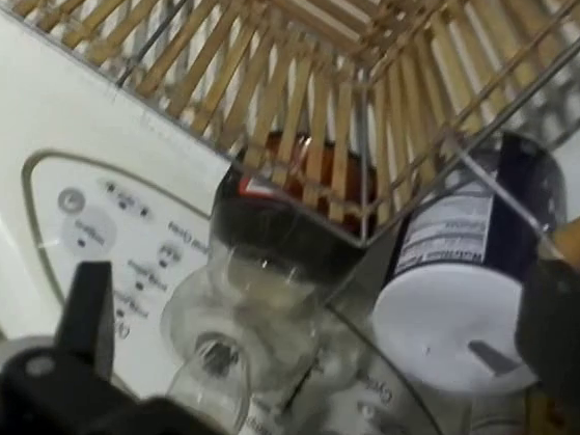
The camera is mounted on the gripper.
Operator: Judging from the image, how far is the surface at 94,129 from the surface at 515,101 in centimetres? A rough figure will do.
Robot: 28 centimeters
Operator: what is distance of the surface at 165,157 to the camera
[centimetres] A rough figure will do.
Robot: 53 centimeters
Operator: Please report the distance between the lens and the surface at 451,210. [centimetres] A rough figure will do.
Robot: 40 centimeters
Operator: Where along the depth axis is the surface at 562,20, counting from the camera in centimetres? A rough figure will do.
Robot: 33 centimeters
Operator: What's nearer the camera in this picture, the surface at 515,101 or the surface at 190,148?
Robot: the surface at 515,101
